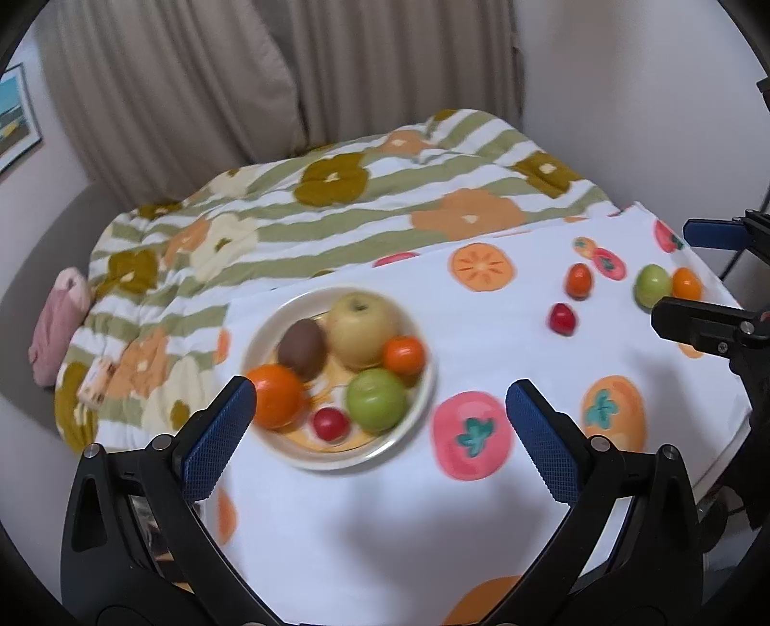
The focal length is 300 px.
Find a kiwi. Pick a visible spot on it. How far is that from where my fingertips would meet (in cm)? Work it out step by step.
Where the fingertips would meet: pixel (381, 372), depth ≈ 13.1 cm
Kiwi: pixel (302, 348), depth ≈ 27.6 cm
Forward = object depth − fingertip depth = 27.6 − 13.1 = 14.5 cm
Right of the fingertips ≈ -7.7 cm
Down from the fingertips ≈ 1.6 cm
Total distance = √(forward² + right² + down²) = √(14.5² + (-7.7)² + 1.6²) = 16.5 cm
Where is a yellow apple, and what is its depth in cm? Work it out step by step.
Location: (361, 330)
Edge pixels: (338, 360), (380, 297)
Apparent size = √((380 − 338)² + (360 − 297)²) = 76 px
Physical size ≈ 7.0 cm
Depth = focal length × physical size ÷ apparent size = 300 × 7.0 ÷ 76 = 27.6 cm
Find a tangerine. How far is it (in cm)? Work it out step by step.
Location: (404, 355)
Edge pixels: (387, 342), (423, 369)
Apparent size = √((423 − 387)² + (369 − 342)²) = 45 px
Physical size ≈ 3.8 cm
Depth = focal length × physical size ÷ apparent size = 300 × 3.8 ÷ 45 = 25.3 cm
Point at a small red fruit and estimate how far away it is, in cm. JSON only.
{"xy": [331, 424], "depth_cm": 23.2}
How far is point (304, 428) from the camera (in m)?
0.26
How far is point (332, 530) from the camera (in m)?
0.19
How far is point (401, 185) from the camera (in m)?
0.79
